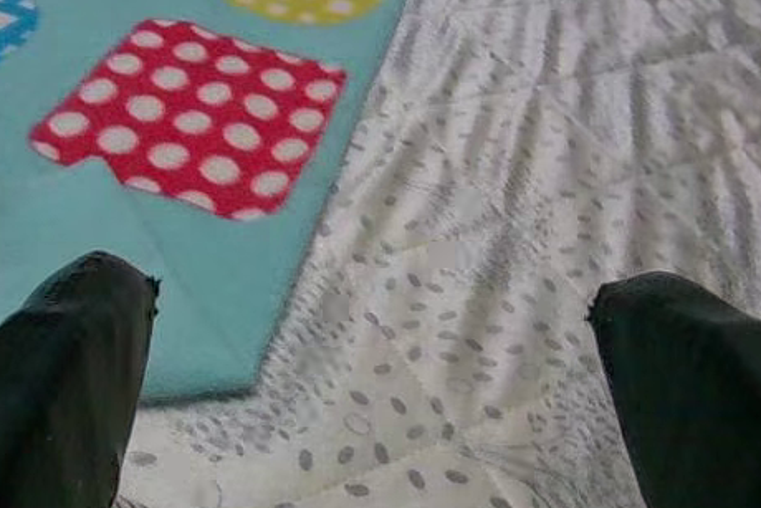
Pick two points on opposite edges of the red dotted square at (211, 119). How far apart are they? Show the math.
Actual span ≈ 13.1 cm
Endpoints: (85, 78), (313, 153)
Span in the image = √((313 − 85)² + (153 − 78)²) = 240 px
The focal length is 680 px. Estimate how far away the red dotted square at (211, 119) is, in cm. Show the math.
Distance from the camera = focal length × actual span / span in the image = 680 × 13.1 / 240 = 37.1 cm
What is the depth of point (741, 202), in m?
0.391
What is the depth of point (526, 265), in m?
0.331
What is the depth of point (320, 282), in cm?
30.5
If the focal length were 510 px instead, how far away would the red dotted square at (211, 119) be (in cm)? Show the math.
Distance from the camera = focal length × actual span / span in the image = 510 × 13.1 / 240 = 27.8 cm
